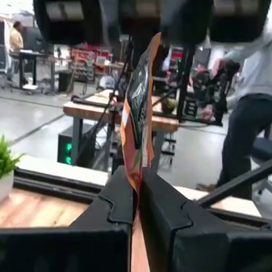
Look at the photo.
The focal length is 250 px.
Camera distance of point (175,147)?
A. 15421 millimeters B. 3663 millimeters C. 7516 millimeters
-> B. 3663 millimeters
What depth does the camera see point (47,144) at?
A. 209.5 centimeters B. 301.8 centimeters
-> B. 301.8 centimeters
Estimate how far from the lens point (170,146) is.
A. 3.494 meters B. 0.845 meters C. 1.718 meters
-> A. 3.494 meters
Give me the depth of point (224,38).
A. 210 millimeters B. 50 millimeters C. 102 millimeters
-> A. 210 millimeters
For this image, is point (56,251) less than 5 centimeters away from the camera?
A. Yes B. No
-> A. Yes
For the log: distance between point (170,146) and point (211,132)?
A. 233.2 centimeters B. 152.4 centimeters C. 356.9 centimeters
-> B. 152.4 centimeters
